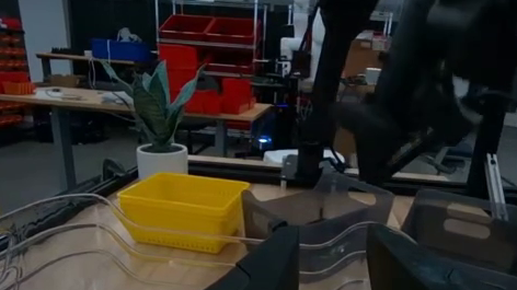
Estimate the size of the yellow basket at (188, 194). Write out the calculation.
Real size ≈ 16.6 cm
Edge pixels: (119, 201), (242, 219)
Size in pixels = √((242 − 119)² + (219 − 201)²) = 124 px
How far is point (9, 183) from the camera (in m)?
2.758
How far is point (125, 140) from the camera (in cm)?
403.3
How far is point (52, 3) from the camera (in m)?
4.123
